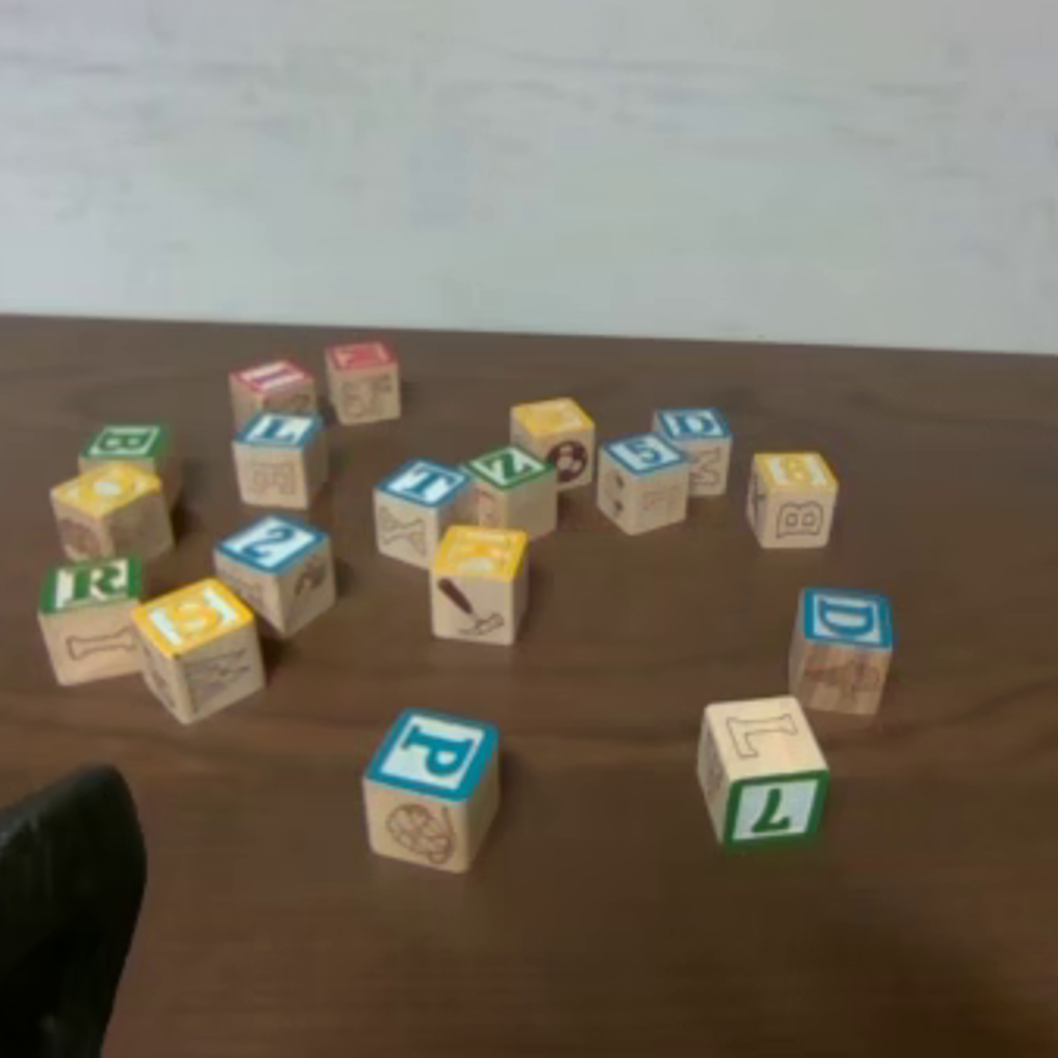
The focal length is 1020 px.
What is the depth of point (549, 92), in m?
0.555
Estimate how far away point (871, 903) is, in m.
0.285
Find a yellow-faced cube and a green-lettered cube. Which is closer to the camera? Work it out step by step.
Yellow-faced cube: at (198, 624), depth ≈ 32.1 cm
Green-lettered cube: at (762, 765), depth ≈ 28.7 cm
Comparison: 28.7 < 32.1
Closer to the camera: green-lettered cube
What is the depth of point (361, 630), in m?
0.373
